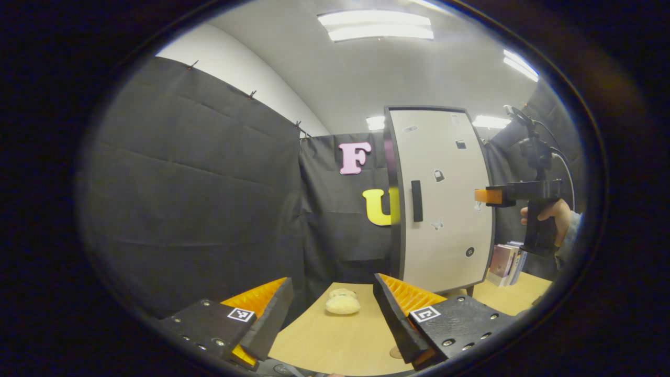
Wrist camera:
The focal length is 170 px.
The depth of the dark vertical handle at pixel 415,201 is 49 cm.
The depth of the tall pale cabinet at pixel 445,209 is 47 cm.
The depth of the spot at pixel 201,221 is 54 cm.
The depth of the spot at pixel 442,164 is 49 cm.
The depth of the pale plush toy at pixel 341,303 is 58 cm.
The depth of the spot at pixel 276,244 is 100 cm.
